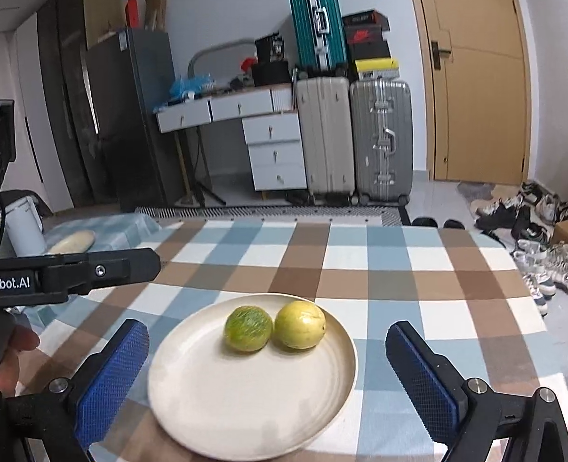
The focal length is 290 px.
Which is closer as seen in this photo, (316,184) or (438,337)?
(438,337)

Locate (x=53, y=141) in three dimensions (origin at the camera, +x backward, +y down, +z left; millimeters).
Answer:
(-2116, -944, 2294)

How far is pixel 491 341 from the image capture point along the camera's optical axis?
0.24 meters

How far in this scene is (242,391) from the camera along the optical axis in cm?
23.9

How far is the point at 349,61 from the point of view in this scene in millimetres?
1489

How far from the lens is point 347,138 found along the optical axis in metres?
1.57

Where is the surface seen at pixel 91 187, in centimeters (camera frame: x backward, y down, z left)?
(-227.0, -43.8, 181.2)

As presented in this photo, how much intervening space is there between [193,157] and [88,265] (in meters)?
2.32

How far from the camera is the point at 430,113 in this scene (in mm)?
1793

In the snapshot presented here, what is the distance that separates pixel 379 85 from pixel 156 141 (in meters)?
1.53

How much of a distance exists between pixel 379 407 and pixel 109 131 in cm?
238.1

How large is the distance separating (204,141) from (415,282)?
218.1 centimetres

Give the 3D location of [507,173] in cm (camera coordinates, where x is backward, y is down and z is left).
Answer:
(-179.7, -49.2, -182.4)

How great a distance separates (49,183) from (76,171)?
1.992 feet

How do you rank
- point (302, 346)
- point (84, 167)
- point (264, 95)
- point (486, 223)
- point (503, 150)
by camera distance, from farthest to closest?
point (84, 167) → point (503, 150) → point (264, 95) → point (486, 223) → point (302, 346)

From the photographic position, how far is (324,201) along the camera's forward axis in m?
1.79

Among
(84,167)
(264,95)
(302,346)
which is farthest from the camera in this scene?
(84,167)

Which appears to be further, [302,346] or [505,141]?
[505,141]

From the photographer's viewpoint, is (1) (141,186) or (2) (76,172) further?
(2) (76,172)

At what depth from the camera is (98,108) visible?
70.27 inches

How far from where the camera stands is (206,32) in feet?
6.02

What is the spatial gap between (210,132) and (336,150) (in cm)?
108.9

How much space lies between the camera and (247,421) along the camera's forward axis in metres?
0.21
